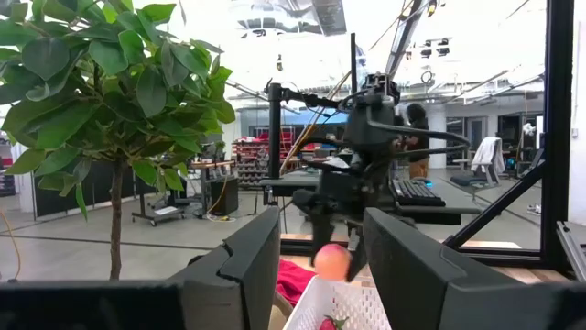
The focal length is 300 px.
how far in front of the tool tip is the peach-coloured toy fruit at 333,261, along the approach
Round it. around 0.22m
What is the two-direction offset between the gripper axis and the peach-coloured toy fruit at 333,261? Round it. right 0.04m, down 0.19m
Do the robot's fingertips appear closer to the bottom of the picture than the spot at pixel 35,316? no
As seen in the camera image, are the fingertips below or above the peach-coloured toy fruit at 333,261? above
